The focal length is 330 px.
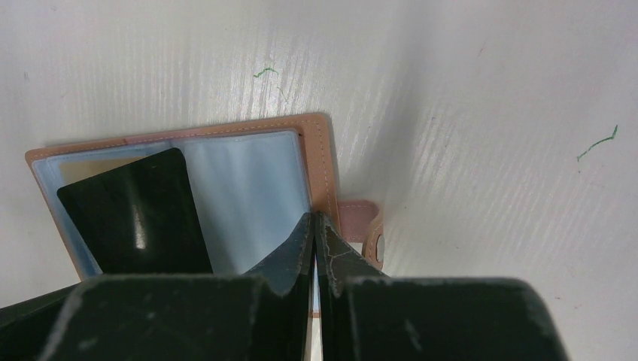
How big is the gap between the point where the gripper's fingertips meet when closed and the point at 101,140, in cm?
11.4

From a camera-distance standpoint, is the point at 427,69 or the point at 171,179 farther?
the point at 171,179

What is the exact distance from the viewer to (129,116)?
15.5cm

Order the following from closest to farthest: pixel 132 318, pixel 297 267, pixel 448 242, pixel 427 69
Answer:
pixel 132 318
pixel 297 267
pixel 427 69
pixel 448 242

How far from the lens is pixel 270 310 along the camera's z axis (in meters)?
0.044

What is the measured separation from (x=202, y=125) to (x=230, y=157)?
0.022 m

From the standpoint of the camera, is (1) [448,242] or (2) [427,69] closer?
(2) [427,69]

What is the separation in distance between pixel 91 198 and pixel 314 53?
0.118 meters

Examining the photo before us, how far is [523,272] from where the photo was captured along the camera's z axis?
0.146 m

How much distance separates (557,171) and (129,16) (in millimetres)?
190

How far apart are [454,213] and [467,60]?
6.3 centimetres

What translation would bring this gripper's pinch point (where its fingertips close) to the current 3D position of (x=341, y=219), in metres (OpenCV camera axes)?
(0.013, 0.001, 0.002)

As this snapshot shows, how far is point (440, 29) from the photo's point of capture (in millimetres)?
120

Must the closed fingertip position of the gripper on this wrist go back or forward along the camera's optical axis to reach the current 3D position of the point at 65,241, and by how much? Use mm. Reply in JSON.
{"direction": "forward", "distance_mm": 29}

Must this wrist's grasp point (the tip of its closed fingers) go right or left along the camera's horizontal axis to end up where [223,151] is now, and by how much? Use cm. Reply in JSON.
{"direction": "left", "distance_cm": 4.0}

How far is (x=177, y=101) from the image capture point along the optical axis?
14.9 cm

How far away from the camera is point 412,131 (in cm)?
13.4

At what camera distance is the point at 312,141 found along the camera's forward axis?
140mm

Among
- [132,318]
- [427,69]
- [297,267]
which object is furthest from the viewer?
[427,69]

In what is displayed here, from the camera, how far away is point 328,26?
0.126m

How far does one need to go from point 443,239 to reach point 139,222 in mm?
138

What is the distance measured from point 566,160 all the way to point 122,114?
19.6 centimetres

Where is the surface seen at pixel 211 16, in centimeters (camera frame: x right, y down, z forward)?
(-4.4, -6.8, 13.3)

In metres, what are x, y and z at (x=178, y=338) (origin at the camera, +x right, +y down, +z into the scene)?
(-0.013, 0.015, 0.031)

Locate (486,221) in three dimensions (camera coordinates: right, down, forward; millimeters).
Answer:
(74, 17, 141)

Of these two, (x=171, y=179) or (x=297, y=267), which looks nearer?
(x=297, y=267)

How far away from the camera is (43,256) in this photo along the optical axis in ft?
0.651
